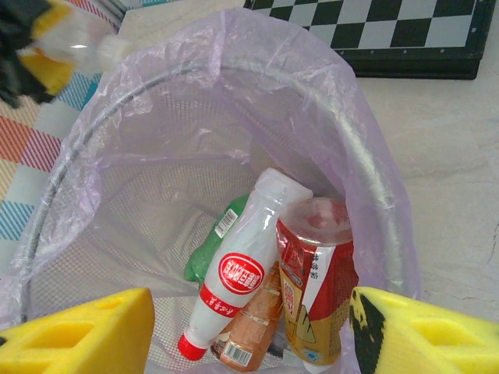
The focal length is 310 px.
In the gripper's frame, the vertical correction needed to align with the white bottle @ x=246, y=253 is 0.10 metres down.
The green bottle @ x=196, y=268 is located 0.27 metres from the end effector's fingertips.
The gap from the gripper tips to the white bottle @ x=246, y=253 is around 0.18 metres.
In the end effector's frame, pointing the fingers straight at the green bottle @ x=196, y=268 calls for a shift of 0.06 metres left and 0.16 metres down.
